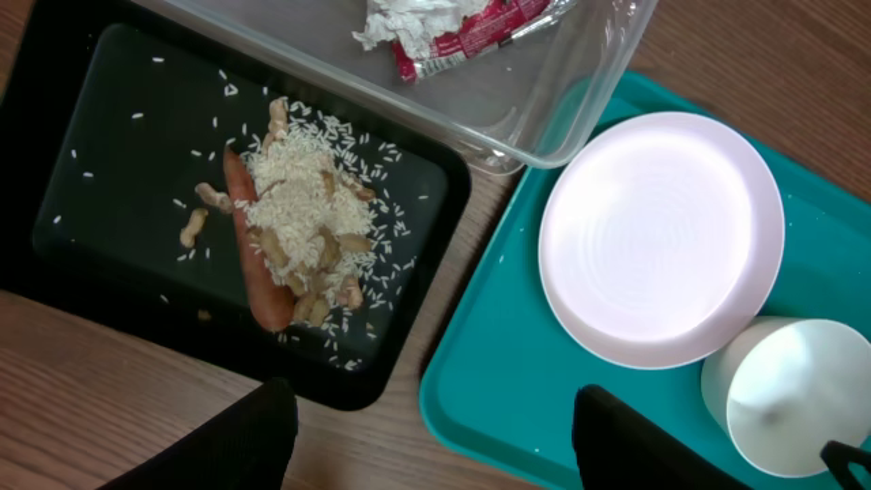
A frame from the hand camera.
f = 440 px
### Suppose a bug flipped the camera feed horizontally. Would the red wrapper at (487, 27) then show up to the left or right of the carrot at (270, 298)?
Left.

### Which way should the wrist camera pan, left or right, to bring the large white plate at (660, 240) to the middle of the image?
Right.

